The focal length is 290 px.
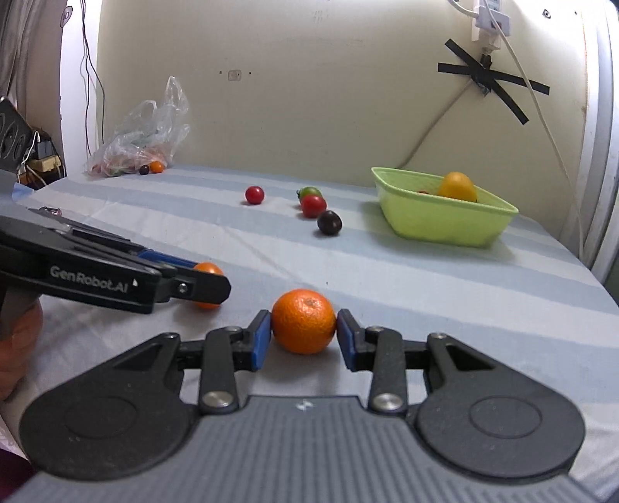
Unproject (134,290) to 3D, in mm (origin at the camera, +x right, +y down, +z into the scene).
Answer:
(-68, 16, 102)

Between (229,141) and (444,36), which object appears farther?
(229,141)

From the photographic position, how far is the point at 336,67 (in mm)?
459

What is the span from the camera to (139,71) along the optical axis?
0.588 meters

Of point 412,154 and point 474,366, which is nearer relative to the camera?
point 474,366

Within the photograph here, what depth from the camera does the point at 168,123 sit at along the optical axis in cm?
57.6

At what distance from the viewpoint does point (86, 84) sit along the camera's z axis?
0.610 metres

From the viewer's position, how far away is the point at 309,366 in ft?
0.491

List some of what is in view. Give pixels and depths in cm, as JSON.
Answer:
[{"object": "mandarin", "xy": [303, 321], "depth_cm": 13.3}, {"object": "green basket", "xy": [444, 228], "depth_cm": 27.7}]

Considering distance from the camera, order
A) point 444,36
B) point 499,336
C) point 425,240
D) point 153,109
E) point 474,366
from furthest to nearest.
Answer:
point 153,109
point 444,36
point 425,240
point 499,336
point 474,366

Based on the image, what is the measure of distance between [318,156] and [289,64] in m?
0.198

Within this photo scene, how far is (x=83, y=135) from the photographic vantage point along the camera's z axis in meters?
0.680

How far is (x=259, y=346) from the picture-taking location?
10.6 centimetres

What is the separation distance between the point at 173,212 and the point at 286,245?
170 millimetres

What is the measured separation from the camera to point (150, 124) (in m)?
0.561

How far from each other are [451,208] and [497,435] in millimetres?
257

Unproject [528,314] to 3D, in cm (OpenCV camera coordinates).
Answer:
(18.6, 5.3, 18.0)

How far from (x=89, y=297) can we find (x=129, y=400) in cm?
6.0
